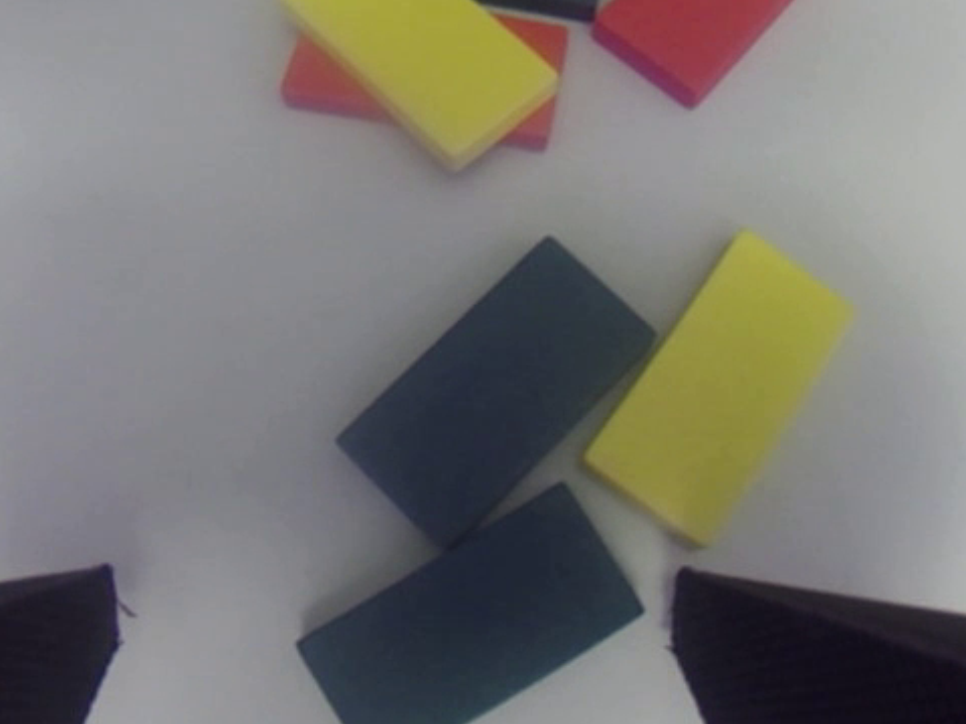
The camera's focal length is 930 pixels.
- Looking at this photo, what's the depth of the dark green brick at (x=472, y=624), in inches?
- The z-distance from the camera to the dark green brick at (x=472, y=624) is 4.6 inches.
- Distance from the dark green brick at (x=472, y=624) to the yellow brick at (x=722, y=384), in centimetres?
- The 3D distance between the yellow brick at (x=722, y=384) and the dark green brick at (x=472, y=624) comes to 4.7 centimetres.
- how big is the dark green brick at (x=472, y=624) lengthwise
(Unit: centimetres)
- Judging from the image, the dark green brick at (x=472, y=624) is about 4.2 centimetres long.
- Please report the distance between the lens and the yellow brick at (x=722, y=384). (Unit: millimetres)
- The distance between the lens and the yellow brick at (x=722, y=384) is 122 millimetres.
